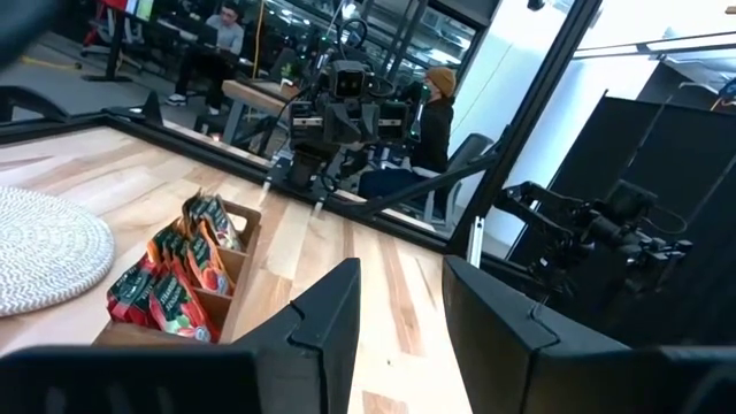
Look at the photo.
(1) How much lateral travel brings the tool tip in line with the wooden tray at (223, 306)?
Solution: left: 0.133 meters
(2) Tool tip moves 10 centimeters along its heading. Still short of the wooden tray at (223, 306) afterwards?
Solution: yes
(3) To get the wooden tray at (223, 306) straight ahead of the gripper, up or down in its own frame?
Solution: down
